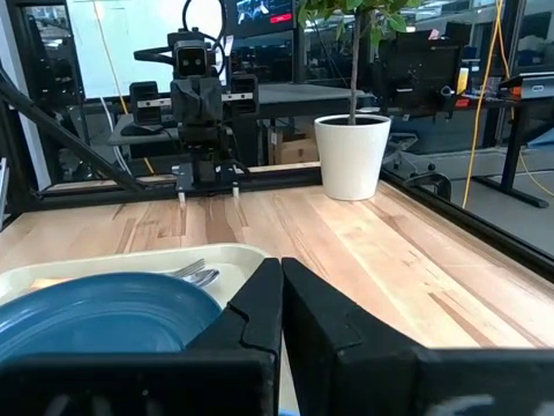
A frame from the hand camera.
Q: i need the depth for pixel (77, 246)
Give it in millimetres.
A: 538 millimeters
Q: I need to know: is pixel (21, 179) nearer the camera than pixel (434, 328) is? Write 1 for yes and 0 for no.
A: 0
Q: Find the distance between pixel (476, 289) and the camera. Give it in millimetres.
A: 426 millimeters
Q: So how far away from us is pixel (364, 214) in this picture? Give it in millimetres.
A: 631 millimeters
